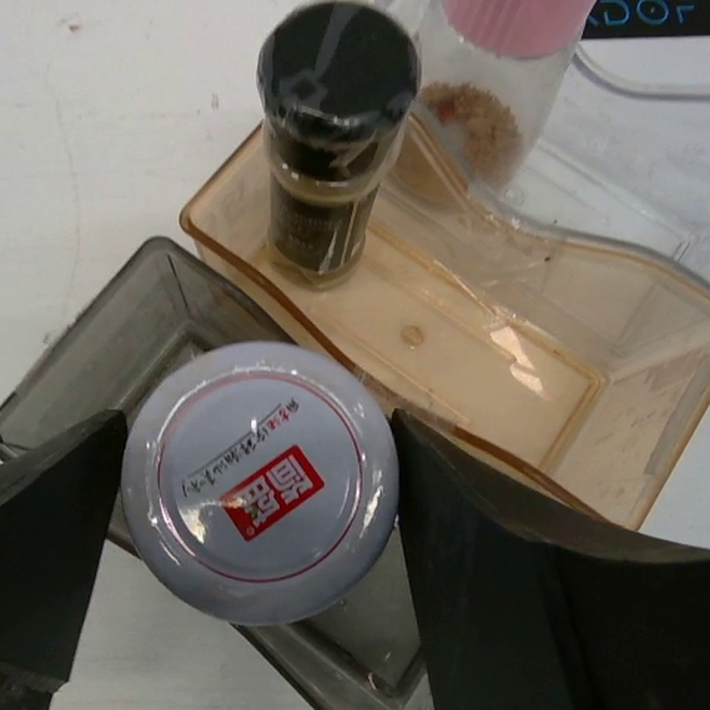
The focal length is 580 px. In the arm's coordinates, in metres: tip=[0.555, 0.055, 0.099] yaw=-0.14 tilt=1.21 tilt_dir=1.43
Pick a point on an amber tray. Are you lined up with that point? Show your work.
Amber tray: pixel (548, 429)
Where the gripper would land if lowered vertically: (255, 428)
Offset right in the image ≈ 0.112 m
Offset up in the image ≈ 0.017 m
Image right, in the arm's axes = (cos(yaw), sin(yaw)) = (cos(-0.14), sin(-0.14)) = (0.990, -0.140)
Image up, in the arm's axes = (-sin(yaw), cos(yaw)) = (0.140, 0.990)
Move = offset right * image right + offset up * image up = 0.112 * (0.990, -0.140) + 0.017 * (0.140, 0.990) = (0.113, 0.001) m
Target = tip + move = (0.555, 0.055) + (0.113, 0.001) = (0.668, 0.056) m
Distance to move = sqrt(0.113^2 + 0.001^2) = 0.113 m
Lined up (within 0.02 m)? 0.113 >= 0.02, so no
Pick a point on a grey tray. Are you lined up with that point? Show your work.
Grey tray: pixel (80, 370)
Where the gripper would land if lowered vertically: (255, 428)
Offset right in the image ≈ -0.056 m
Offset up in the image ≈ 0.023 m
Image right, in the arm's axes = (cos(yaw), sin(yaw)) = (cos(-0.14), sin(-0.14)) = (0.990, -0.140)
Image up, in the arm's axes = (-sin(yaw), cos(yaw)) = (0.140, 0.990)
Move = offset right * image right + offset up * image up = -0.056 * (0.990, -0.140) + 0.023 * (0.140, 0.990) = (-0.052, 0.031) m
Target = tip + move = (0.555, 0.055) + (-0.052, 0.031) = (0.503, 0.086) m
Distance to move = sqrt((-0.052)^2 + 0.031^2) = 0.061 m
Lined up (within 0.02 m)? 0.061 >= 0.02, so no
